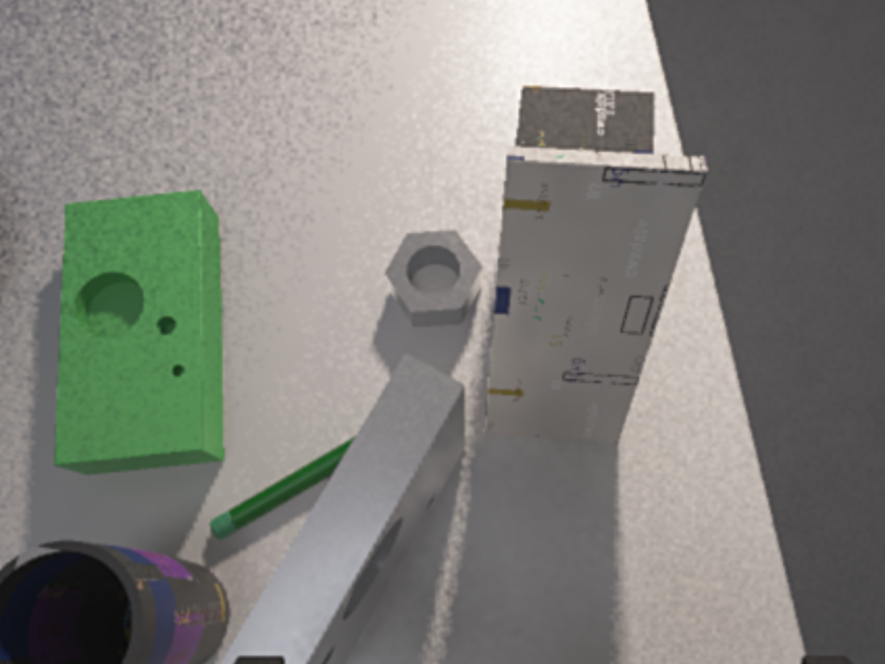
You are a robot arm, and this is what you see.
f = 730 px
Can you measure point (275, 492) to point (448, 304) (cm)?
About 11.1 cm
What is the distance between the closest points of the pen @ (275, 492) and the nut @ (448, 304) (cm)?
About 4.2 cm
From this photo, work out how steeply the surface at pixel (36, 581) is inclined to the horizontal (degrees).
About 89°
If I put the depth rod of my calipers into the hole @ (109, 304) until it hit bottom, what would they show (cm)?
About 1.1 cm
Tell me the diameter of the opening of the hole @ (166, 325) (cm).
About 0.9 cm
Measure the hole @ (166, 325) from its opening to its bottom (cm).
About 0.9 cm
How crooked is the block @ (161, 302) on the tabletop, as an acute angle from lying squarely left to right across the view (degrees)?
About 84°
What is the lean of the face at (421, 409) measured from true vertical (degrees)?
About 90°
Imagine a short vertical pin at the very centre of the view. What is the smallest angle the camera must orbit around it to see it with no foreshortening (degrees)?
About 70°
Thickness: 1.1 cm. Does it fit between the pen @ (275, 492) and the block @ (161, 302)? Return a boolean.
True
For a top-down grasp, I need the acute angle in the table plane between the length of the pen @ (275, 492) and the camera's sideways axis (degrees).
About 31°
